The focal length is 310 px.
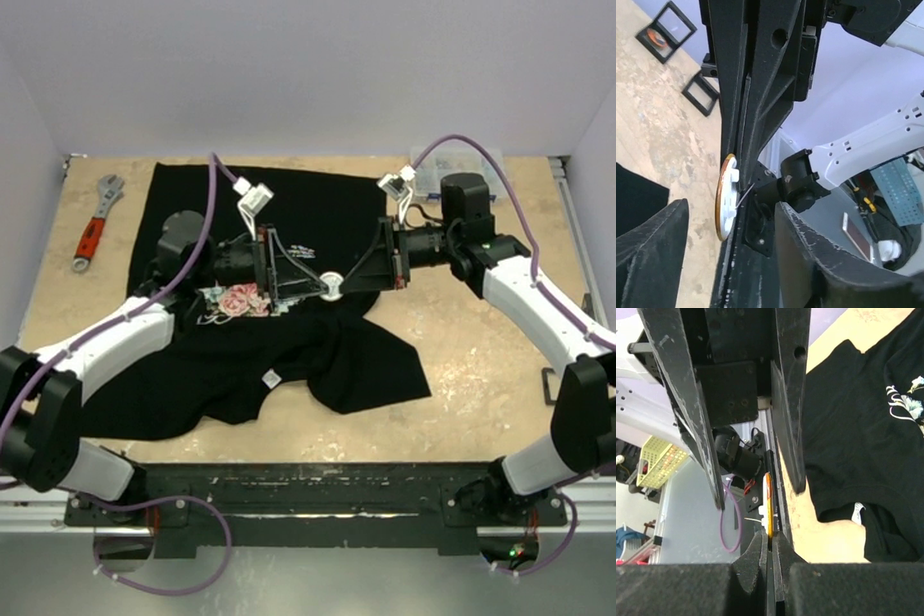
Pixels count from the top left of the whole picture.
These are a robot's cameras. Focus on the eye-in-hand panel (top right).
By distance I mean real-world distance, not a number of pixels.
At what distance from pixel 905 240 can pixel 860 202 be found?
0.57 m

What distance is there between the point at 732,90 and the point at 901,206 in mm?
1069

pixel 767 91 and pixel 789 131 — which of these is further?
pixel 789 131

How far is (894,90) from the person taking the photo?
74.8cm

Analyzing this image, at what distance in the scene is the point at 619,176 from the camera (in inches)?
15.33

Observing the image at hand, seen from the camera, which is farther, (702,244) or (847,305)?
(702,244)

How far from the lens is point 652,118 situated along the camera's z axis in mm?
492

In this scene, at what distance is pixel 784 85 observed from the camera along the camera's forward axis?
194 millimetres

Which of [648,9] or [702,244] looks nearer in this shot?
[702,244]

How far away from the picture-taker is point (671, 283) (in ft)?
0.36

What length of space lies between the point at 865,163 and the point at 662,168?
0.31 meters

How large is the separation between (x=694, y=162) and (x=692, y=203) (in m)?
0.08

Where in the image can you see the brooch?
[726,197]

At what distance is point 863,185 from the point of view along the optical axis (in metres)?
1.13

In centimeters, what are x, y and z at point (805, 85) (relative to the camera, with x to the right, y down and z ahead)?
(2.3, -4.6, 21.1)

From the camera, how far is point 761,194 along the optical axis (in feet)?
1.92

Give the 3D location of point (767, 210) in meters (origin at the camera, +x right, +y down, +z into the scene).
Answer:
(-0.006, 0.103, 0.577)

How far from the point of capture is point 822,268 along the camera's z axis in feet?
0.23
